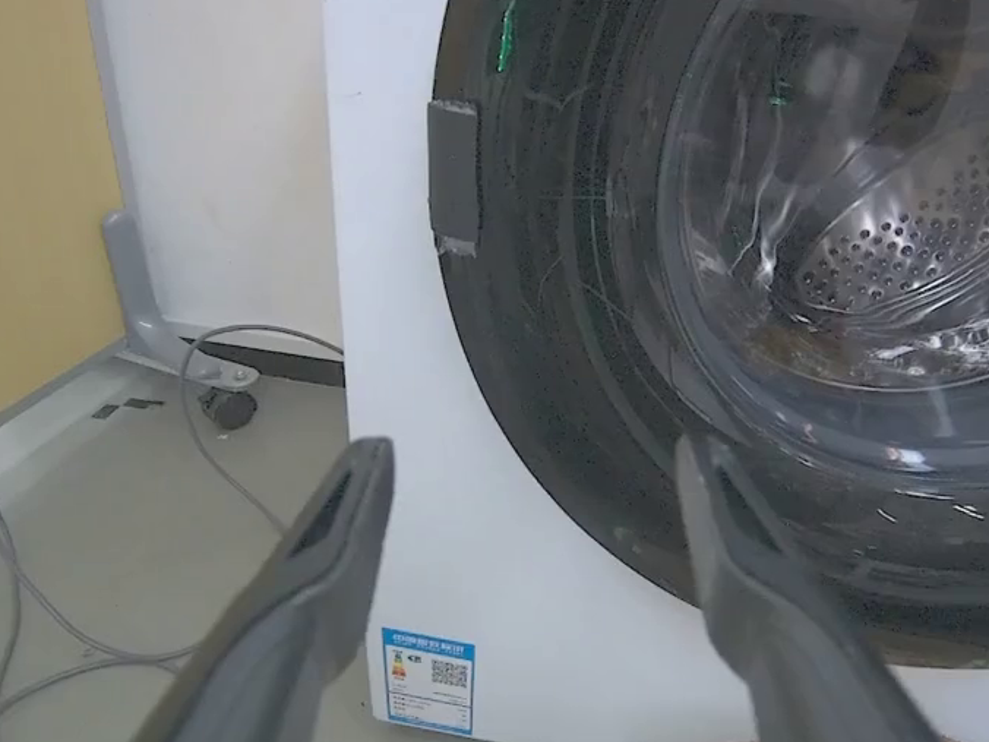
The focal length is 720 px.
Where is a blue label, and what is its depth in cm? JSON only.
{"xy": [429, 676], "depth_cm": 52.8}
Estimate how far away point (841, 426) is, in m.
0.40
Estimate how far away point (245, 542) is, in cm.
77.8
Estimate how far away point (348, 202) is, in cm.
34.4
